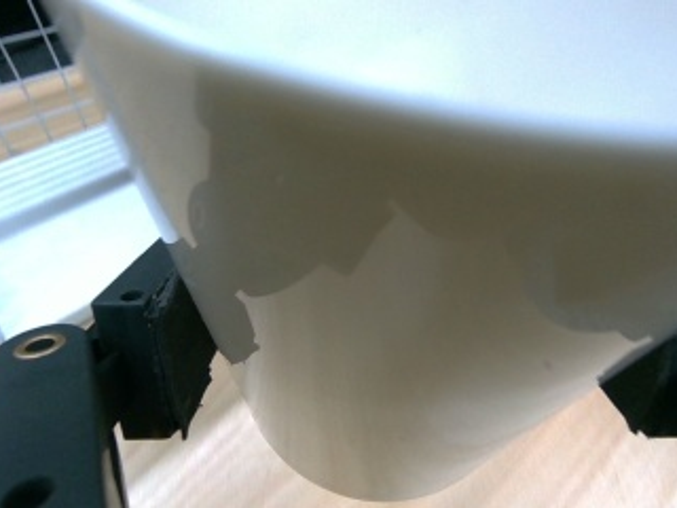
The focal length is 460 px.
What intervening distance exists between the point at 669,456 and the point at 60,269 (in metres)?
0.327

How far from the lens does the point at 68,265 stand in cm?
26.2

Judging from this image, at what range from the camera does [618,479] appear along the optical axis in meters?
0.203

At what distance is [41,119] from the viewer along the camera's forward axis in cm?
37.5

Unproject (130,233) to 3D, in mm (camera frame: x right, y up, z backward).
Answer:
(-123, 12, -278)

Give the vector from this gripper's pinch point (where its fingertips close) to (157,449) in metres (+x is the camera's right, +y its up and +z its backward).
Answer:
(-0.097, -0.086, -0.099)

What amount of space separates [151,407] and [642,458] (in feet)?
0.753

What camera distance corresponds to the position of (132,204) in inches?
11.61

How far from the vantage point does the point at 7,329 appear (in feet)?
0.773

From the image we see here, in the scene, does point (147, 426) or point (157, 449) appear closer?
point (147, 426)

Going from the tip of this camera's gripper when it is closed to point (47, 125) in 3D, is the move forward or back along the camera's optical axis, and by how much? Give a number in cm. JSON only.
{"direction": "forward", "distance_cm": 25.8}

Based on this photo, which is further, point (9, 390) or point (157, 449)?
point (157, 449)

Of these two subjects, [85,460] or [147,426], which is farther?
[147,426]

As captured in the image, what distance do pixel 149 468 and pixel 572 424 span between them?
0.654ft

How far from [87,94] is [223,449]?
0.336 m

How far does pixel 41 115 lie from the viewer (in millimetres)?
380

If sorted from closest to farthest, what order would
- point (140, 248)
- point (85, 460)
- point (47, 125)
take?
point (85, 460), point (140, 248), point (47, 125)

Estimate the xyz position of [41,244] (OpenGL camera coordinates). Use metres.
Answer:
(-0.171, 0.006, -0.272)

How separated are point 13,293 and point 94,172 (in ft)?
0.326

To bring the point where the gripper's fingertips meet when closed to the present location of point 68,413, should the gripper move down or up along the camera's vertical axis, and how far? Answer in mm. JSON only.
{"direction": "down", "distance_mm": 18}

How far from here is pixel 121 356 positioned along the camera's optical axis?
77 mm

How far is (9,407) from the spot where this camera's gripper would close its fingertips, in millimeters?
78

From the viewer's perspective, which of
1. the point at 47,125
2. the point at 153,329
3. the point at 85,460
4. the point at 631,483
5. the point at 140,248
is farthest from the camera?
the point at 47,125

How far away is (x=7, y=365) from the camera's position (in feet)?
0.220

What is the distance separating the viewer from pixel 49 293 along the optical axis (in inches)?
9.83

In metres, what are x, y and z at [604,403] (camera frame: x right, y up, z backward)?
(0.136, -0.077, -0.228)

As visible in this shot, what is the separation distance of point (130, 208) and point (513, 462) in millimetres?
259
